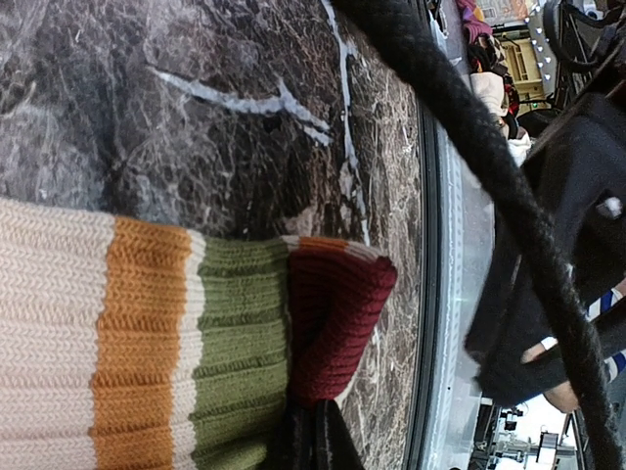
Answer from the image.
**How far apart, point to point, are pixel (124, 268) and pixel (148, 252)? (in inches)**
0.2

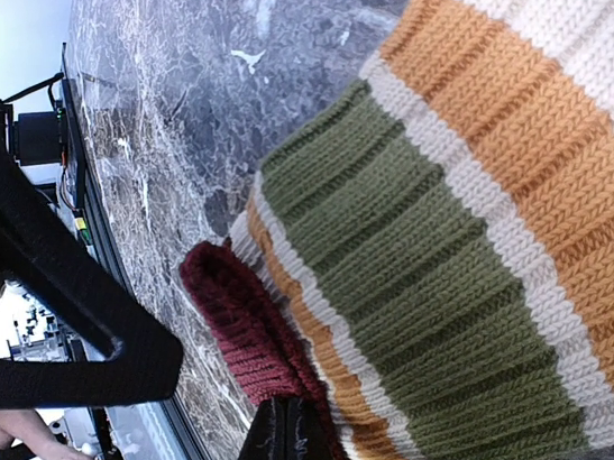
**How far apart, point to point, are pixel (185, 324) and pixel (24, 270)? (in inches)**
3.3

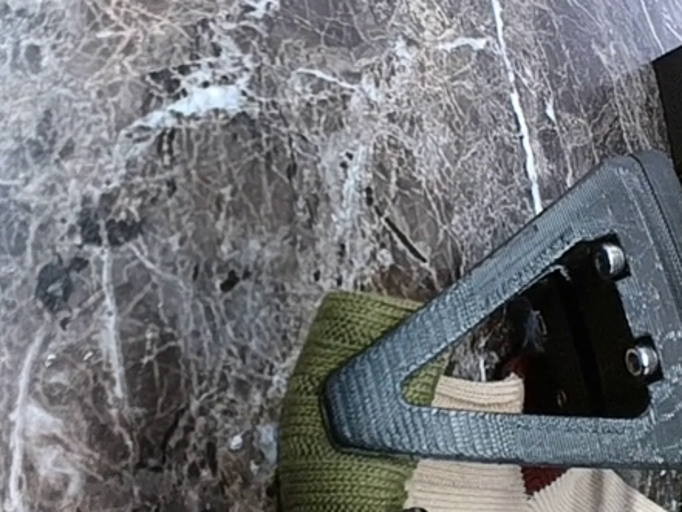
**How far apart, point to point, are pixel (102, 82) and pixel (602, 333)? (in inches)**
4.8

